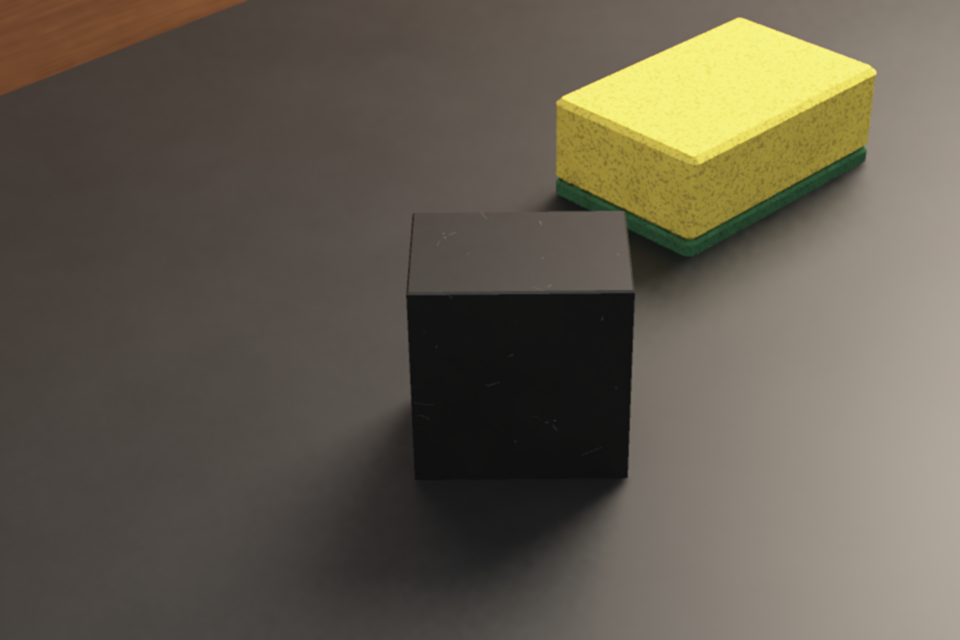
**Question:** From where the camera is, is the block at pixel (520, 345) the more distant one compared to the sponge at pixel (713, 134)? Return JSON.
**Answer:** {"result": false}

**Question:** Is the spot at (146, 519) more in the foreground than the spot at (923, 128)? Return JSON.
**Answer:** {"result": true}

**Question:** Range to the spot at (688, 251)? Use centimeters. Return JSON.
**Answer:** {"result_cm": 57.2}

**Question:** please estimate depth for the spot at (403, 365)
Use centimeters. Return JSON.
**Answer:** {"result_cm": 52.6}

**Question:** The spot at (610, 130) or the spot at (611, 345): which one is nearer the camera? Return JSON.
**Answer:** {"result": "spot at (611, 345)"}

**Question:** What depth would a depth sensor at the camera report for the spot at (265, 282)? Use centimeters. Return JSON.
**Answer:** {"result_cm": 56.6}

